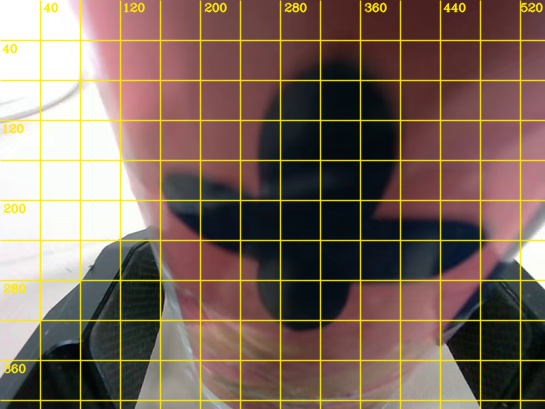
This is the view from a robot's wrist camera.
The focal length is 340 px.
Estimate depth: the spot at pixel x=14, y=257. Roughly 11 centimetres
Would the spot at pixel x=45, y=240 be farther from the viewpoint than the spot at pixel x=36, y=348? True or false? True
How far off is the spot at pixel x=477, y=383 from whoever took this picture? Roughly 7 centimetres
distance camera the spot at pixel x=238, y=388 Roughly 7 centimetres
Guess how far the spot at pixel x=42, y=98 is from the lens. Roughly 19 centimetres
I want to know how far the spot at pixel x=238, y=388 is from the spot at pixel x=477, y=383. Roughly 5 centimetres
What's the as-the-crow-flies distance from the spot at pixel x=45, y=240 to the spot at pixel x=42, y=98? Roughly 11 centimetres
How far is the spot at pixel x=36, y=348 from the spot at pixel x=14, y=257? Roughly 8 centimetres
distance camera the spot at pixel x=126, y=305 Roughly 7 centimetres
